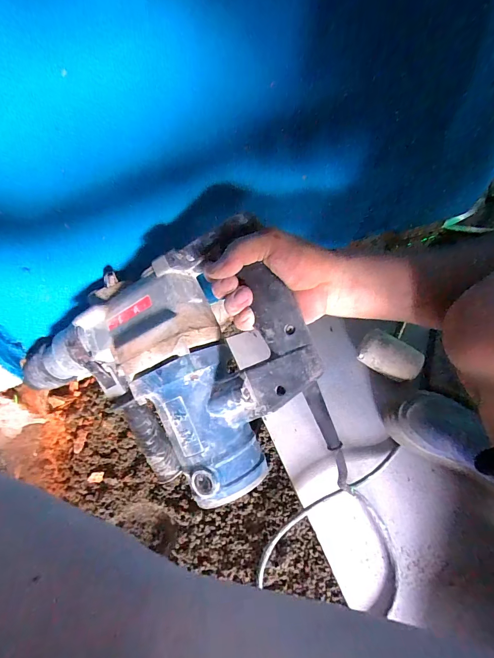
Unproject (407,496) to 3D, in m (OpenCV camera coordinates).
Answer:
(0.255, 0.266, 0.520)

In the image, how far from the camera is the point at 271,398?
0.989ft

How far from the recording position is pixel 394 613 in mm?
433

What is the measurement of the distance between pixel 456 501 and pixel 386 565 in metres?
0.16

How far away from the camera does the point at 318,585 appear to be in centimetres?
45.3

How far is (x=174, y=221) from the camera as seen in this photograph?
356 mm

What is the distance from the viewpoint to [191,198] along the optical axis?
34.0 centimetres

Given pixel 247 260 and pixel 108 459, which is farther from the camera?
pixel 108 459

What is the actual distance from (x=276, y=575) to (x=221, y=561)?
0.08m

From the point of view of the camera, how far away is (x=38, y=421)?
1.645 feet

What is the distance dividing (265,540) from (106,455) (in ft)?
0.89

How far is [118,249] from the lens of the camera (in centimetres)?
35.8

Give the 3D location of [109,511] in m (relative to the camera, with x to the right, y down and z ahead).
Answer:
(-0.202, 0.269, 0.485)

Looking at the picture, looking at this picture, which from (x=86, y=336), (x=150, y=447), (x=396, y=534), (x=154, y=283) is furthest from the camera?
(x=396, y=534)

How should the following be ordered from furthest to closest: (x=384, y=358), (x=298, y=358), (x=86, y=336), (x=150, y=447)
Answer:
(x=384, y=358) > (x=150, y=447) > (x=86, y=336) > (x=298, y=358)

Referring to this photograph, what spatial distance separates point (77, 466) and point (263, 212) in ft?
1.49

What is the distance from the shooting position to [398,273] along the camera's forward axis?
314 mm

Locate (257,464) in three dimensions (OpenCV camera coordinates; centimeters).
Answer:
(1.0, 13.2, 32.1)

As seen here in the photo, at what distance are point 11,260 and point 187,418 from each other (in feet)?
0.76

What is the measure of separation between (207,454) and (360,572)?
0.34m

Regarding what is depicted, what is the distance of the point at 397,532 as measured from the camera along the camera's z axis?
0.49 metres

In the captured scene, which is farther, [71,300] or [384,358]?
[384,358]

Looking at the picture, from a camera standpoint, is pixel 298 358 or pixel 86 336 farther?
pixel 86 336
